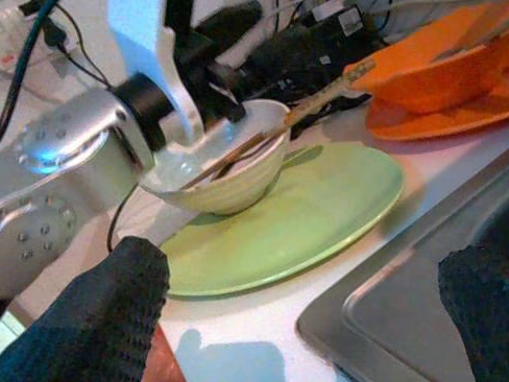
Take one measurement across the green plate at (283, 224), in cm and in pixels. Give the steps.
Actual size ≈ 20.5 cm
Edges: (172, 294), (390, 157)
Size in the image = √((390 - 172)² + (294 - 157)²) = 257 px
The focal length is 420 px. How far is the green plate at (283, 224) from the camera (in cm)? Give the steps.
Distance = focal length · actual size / size in the image = 420 · 20.5 / 257 = 33.5 cm
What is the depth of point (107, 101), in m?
0.233
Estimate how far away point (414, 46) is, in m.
0.464
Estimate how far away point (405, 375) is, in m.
0.178
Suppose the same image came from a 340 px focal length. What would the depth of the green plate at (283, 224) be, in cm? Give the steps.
Distance = focal length · actual size / size in the image = 340 · 20.5 / 257 = 27.1 cm
